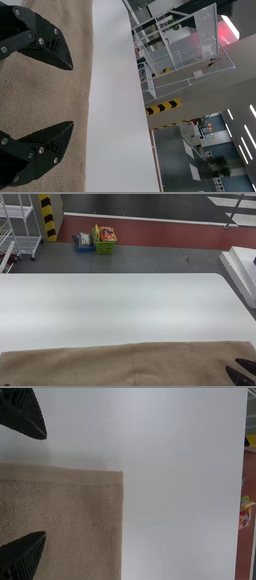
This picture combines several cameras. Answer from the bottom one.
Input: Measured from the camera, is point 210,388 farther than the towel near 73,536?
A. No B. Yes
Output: B
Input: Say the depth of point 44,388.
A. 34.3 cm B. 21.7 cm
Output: B
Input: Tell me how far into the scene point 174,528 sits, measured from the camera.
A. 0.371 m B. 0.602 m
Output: A
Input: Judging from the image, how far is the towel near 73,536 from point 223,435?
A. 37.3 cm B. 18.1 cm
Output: A
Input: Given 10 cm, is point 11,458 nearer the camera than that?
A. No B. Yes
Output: A
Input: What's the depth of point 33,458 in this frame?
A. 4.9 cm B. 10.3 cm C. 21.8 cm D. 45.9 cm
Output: C
